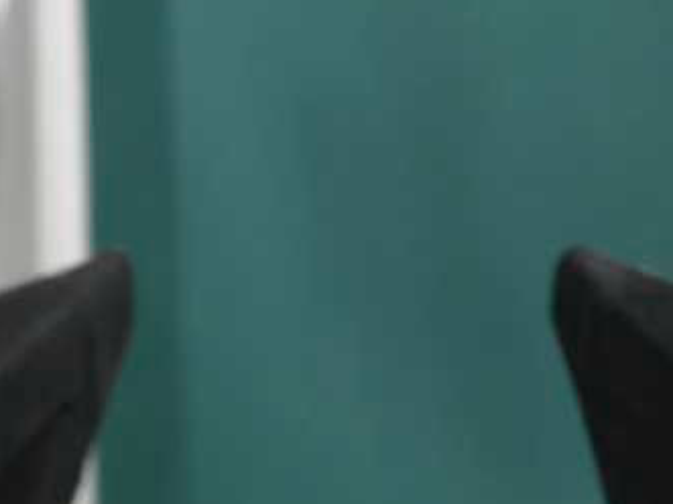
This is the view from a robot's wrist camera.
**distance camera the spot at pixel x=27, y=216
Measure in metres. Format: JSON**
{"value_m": 0.31}

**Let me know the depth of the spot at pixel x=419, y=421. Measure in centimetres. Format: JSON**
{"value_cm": 29}

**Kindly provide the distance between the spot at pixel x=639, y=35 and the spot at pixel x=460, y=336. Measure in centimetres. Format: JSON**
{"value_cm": 8}

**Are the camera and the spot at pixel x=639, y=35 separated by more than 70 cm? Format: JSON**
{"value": false}

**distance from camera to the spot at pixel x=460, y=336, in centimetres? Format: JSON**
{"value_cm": 29}

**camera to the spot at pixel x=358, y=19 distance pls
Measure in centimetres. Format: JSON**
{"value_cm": 32}

